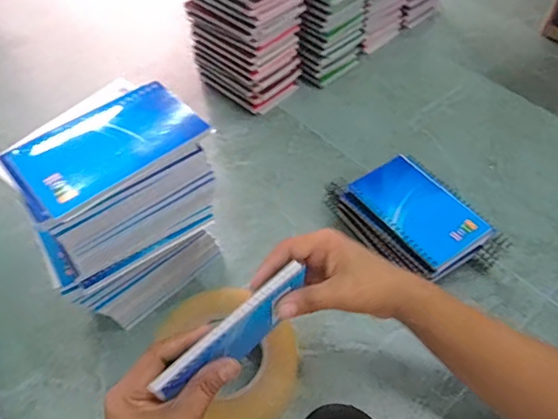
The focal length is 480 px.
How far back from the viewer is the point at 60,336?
1.646 ft

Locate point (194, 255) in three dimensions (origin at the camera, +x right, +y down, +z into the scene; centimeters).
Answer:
(-9.0, 4.9, 50.9)

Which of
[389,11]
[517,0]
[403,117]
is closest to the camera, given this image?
[403,117]

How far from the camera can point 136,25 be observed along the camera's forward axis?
823mm

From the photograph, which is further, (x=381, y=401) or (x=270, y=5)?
(x=270, y=5)

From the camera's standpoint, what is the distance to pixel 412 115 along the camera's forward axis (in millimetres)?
684

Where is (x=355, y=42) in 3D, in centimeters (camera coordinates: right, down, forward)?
(11.9, -25.9, 73.9)

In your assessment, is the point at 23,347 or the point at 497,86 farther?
the point at 497,86

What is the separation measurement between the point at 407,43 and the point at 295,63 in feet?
0.74

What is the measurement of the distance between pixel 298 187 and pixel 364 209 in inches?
4.90

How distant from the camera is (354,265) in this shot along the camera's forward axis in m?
0.37

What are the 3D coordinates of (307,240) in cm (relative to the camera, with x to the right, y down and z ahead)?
(2.3, 2.5, 37.6)

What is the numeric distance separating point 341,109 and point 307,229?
21.7 centimetres

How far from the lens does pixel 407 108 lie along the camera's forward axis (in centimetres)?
69.3

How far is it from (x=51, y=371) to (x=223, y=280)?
194 millimetres

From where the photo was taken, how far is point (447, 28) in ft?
2.65

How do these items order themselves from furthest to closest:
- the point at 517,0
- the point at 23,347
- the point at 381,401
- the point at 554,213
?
the point at 517,0 → the point at 554,213 → the point at 23,347 → the point at 381,401

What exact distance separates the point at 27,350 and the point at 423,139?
0.54 m

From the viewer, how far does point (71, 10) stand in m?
0.86

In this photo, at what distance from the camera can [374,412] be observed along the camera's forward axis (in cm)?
44.6

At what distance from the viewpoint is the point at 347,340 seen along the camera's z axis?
0.49 metres

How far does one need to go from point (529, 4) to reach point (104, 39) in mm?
766

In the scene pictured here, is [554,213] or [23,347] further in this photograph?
[554,213]
